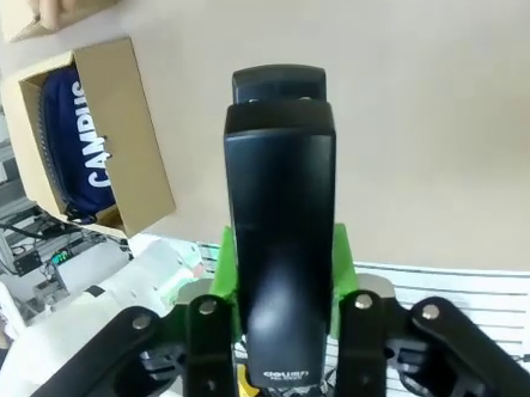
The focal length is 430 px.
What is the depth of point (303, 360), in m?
0.12
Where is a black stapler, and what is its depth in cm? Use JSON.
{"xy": [280, 172], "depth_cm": 10.3}
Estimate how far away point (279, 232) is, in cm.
10.8
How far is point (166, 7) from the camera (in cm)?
46.4
